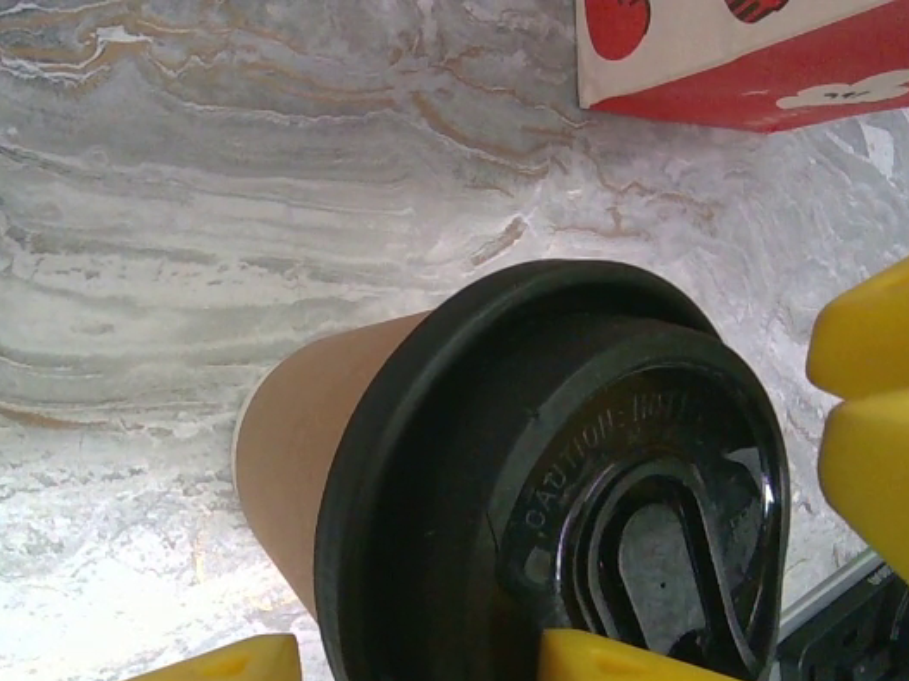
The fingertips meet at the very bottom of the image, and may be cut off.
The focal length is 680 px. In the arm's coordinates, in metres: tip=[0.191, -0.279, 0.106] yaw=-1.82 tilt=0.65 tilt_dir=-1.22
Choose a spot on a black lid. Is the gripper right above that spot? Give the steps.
Black lid: pixel (559, 457)
Going straight down, the gripper lands at: (414, 669)
Error right in the image ≈ 0.013 m
Error up in the image ≈ 0.029 m
Image right, in the arm's axes = (cos(yaw), sin(yaw)) = (cos(-1.82), sin(-1.82)) = (-0.247, -0.969)
Image up, in the arm's axes = (-sin(yaw), cos(yaw)) = (0.969, -0.247)
Move = error right × image right + error up × image up = 0.013 × (-0.247, -0.969) + 0.029 × (0.969, -0.247) = (0.025, -0.020) m
New position = tip + move = (0.191, -0.279) + (0.025, -0.020) = (0.216, -0.299) m
Distance to move = √(0.025² + (-0.020)²) = 0.032 m
Lined up (within 0.02 m)? 0.032 ≥ 0.02, so no
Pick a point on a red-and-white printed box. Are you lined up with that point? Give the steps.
Red-and-white printed box: pixel (744, 64)
Going straight down, the gripper lands at: (414, 669)
Error right in the image ≈ 0.128 m
Error up in the image ≈ 0.119 m
Image right, in the arm's axes = (cos(yaw), sin(yaw)) = (cos(-1.82), sin(-1.82)) = (-0.247, -0.969)
Image up, in the arm's axes = (-sin(yaw), cos(yaw)) = (0.969, -0.247)
Move = error right × image right + error up × image up = 0.128 × (-0.247, -0.969) + 0.119 × (0.969, -0.247) = (0.084, -0.153) m
New position = tip + move = (0.191, -0.279) + (0.084, -0.153) = (0.275, -0.432) m
Distance to move = √(0.084² + (-0.153)²) = 0.175 m
Lined up (within 0.02 m)? 0.175 ≥ 0.02, so no
